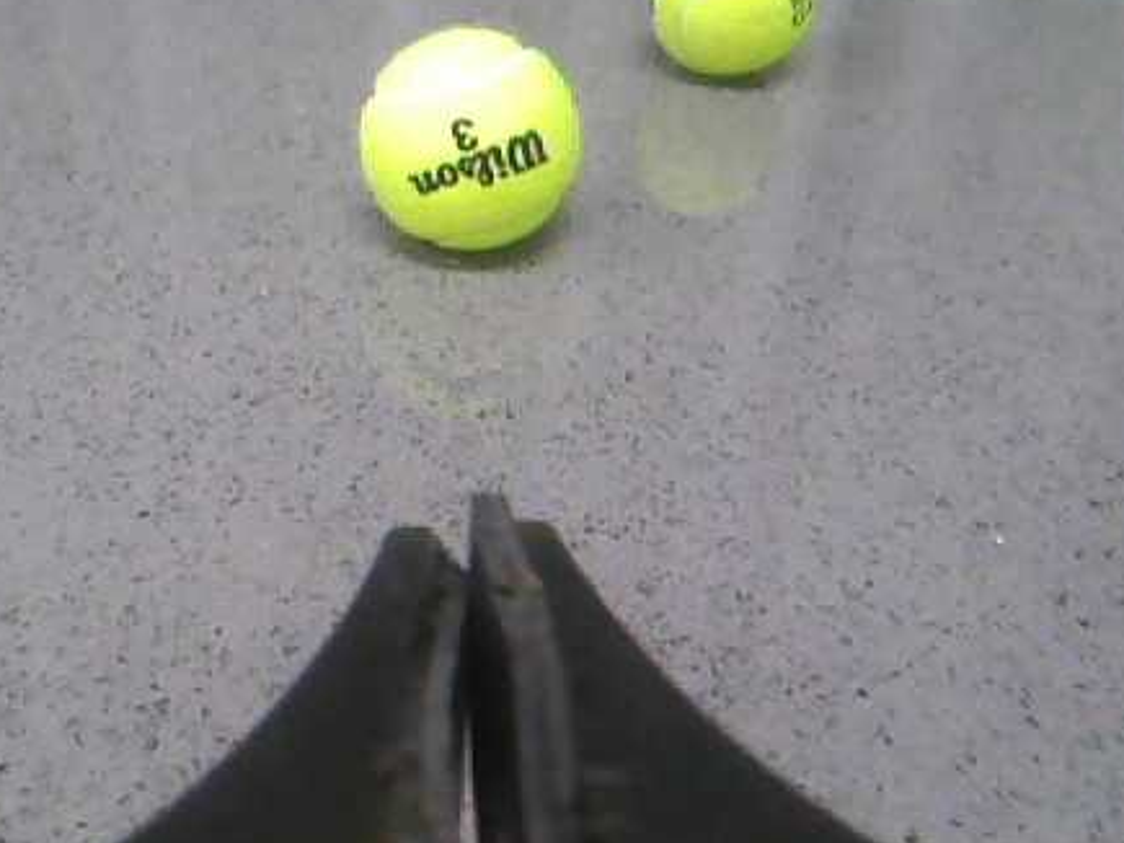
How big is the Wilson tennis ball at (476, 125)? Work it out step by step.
True size: about 6.3 cm
Edges: (422, 236), (519, 41)
Size in pixels = sqrt((519 - 422)^2 + (236 - 41)^2) = 218 px
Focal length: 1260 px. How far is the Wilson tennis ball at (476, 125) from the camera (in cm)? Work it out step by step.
Depth = focal length * true size / size in pixels = 1260 * 6.3 / 218 = 36.4 cm
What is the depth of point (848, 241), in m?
0.409
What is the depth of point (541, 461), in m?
0.311
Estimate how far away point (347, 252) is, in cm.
39.4
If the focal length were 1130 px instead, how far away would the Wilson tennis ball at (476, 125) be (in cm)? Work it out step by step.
Depth = focal length * true size / size in pixels = 1130 * 6.3 / 218 = 32.7 cm
